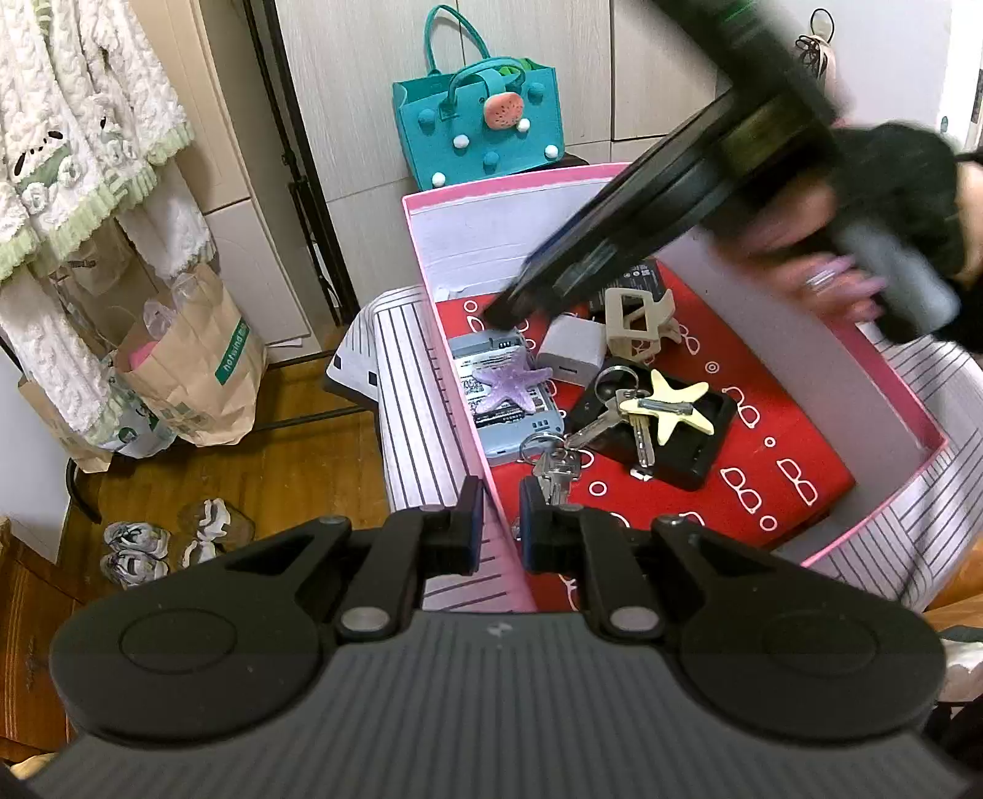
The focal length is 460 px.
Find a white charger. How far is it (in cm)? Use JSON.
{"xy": [573, 357], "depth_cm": 29.4}
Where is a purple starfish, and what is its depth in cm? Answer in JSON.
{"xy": [512, 385], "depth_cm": 29.4}
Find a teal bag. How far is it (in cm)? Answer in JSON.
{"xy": [480, 123], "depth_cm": 73.2}
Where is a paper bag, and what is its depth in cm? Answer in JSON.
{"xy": [191, 369], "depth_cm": 79.4}
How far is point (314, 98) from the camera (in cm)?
73.1
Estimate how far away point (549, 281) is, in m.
0.169
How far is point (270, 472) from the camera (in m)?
1.063
